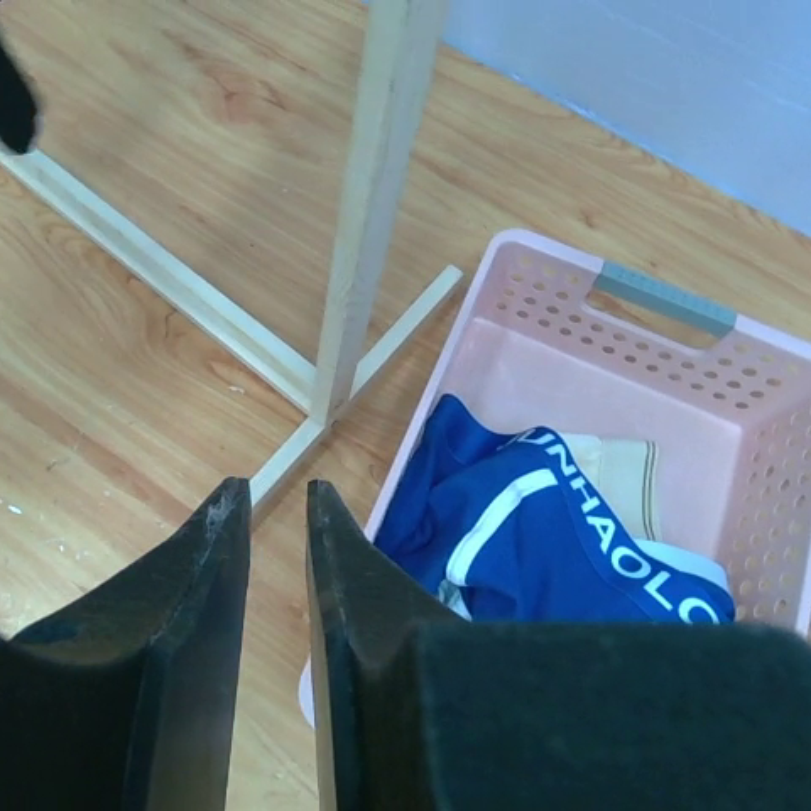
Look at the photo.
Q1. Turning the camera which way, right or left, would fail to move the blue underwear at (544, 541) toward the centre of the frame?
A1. left

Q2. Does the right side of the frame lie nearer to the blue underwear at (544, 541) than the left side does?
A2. yes

